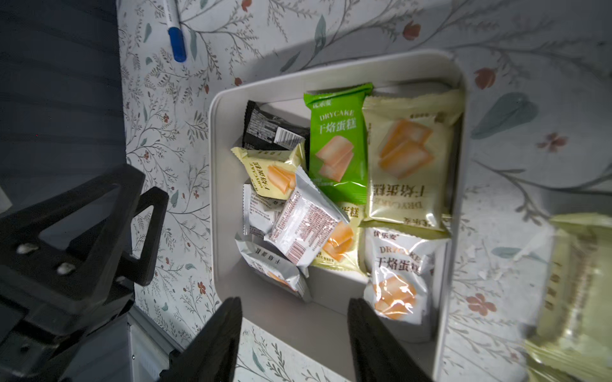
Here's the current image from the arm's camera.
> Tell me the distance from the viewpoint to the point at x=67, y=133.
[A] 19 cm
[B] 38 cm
[B]
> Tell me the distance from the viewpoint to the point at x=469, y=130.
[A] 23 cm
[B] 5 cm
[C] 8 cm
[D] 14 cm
[D]
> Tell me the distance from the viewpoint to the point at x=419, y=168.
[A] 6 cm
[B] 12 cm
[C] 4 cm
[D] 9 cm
[B]
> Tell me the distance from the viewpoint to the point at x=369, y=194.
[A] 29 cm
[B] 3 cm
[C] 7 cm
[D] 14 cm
[D]
